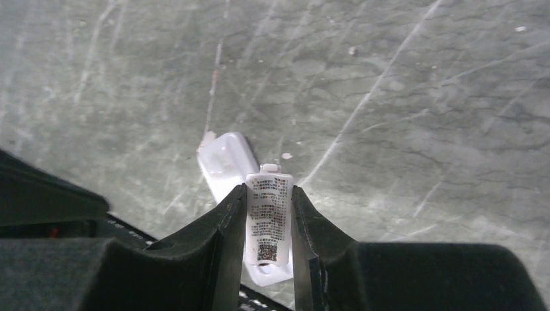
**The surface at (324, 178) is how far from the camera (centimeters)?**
22.8

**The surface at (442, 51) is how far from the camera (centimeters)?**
18.4

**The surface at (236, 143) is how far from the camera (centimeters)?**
24.0

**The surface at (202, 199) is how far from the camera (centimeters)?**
28.3

